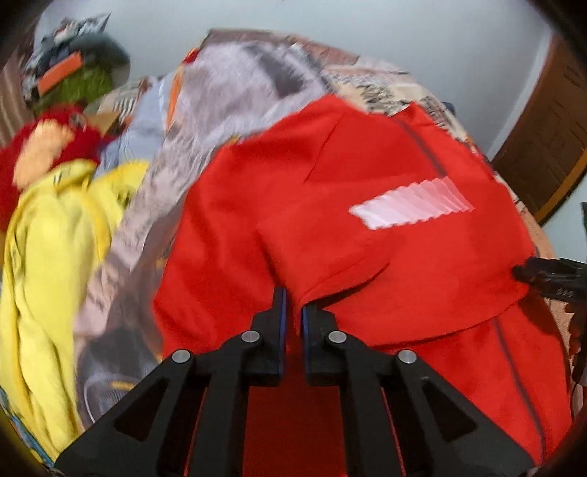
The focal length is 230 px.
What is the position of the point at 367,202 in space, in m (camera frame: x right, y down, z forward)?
(0.063, -0.029, 0.183)

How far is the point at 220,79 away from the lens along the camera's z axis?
0.973 ft

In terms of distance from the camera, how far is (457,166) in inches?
8.54

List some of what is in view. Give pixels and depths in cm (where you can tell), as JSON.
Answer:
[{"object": "large red garment", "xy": [367, 154], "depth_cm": 23.6}, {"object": "crumpled yellow garment", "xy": [55, 239]}, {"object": "red plush toy", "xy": [44, 146]}, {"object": "wooden door", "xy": [542, 139]}]

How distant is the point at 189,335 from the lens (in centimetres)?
12.9

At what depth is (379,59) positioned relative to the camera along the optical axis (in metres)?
0.463

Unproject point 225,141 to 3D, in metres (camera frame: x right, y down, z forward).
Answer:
(-0.099, -0.138, 0.296)

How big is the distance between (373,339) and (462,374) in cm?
8.0

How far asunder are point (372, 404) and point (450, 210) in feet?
0.653

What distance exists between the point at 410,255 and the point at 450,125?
0.469m

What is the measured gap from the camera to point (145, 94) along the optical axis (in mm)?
292

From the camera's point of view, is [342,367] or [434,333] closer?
[342,367]

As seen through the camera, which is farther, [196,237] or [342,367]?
[196,237]

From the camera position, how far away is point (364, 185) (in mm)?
197

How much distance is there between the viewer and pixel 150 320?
13.6 centimetres

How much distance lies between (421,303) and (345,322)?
0.189ft

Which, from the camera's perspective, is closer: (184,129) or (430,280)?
(430,280)

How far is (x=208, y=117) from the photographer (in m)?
0.312
